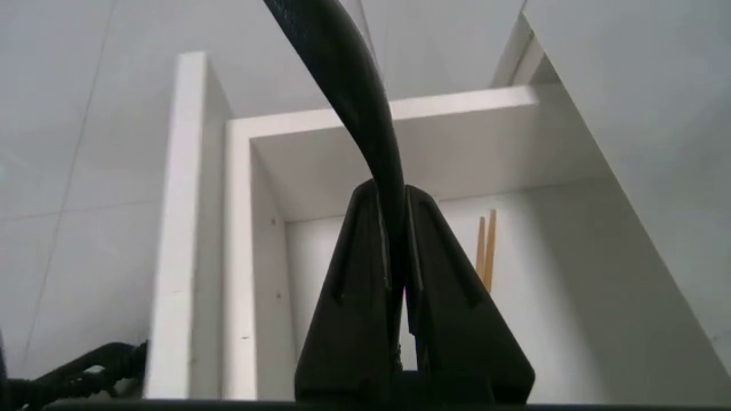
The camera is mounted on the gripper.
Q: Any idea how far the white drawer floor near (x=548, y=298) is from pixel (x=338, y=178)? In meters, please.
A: 0.218 meters
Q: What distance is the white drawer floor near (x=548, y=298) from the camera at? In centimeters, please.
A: 33.7 centimeters
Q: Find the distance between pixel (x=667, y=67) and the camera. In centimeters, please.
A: 16.2 centimeters
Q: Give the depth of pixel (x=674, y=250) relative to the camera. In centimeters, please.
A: 17.2 centimeters
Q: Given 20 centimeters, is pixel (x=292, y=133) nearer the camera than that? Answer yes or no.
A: No
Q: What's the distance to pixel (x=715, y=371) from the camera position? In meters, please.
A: 0.304 meters
